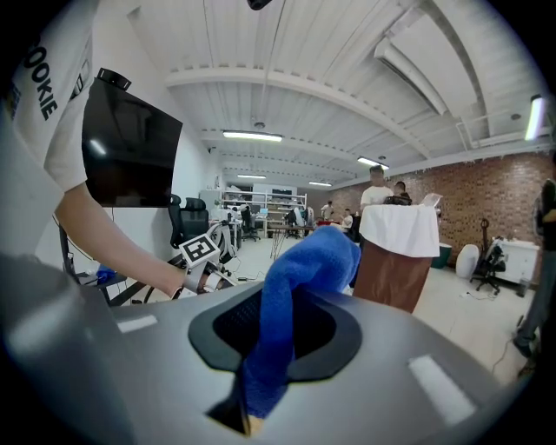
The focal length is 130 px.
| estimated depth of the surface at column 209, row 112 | 2.01 m |
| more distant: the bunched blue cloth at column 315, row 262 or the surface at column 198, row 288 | the surface at column 198, row 288 |
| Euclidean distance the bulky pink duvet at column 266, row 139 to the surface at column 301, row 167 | not in the image |
